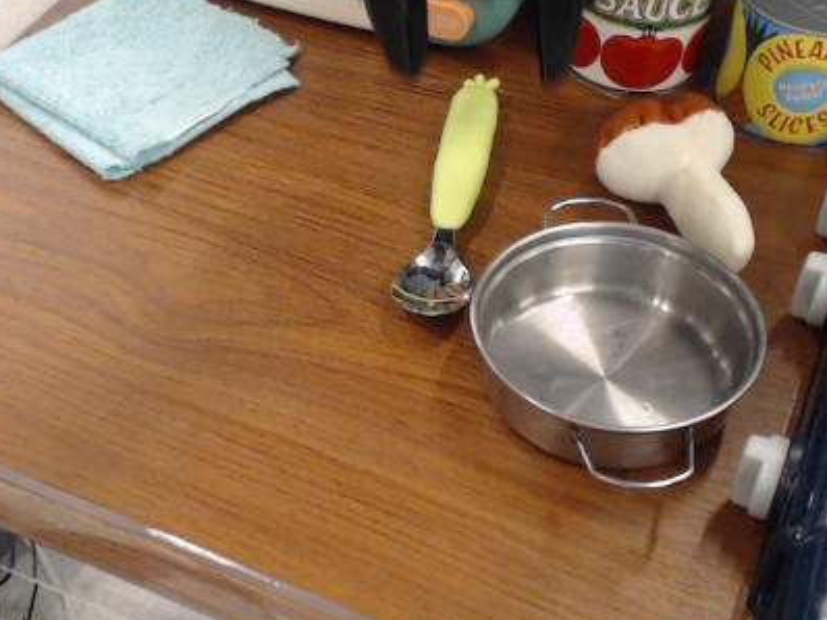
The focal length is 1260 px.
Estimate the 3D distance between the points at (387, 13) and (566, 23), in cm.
6.6
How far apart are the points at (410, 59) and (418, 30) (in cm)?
1.4
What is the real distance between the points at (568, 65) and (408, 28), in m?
0.062
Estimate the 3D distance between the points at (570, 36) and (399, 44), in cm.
6.5
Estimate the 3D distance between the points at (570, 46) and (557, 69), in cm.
1.3
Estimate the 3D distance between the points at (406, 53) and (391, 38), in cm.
0.9
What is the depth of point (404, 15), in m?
0.472
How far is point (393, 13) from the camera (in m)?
0.472
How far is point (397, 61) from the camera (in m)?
0.493
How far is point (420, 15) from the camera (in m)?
0.498
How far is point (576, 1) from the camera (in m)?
0.450
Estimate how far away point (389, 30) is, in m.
0.480
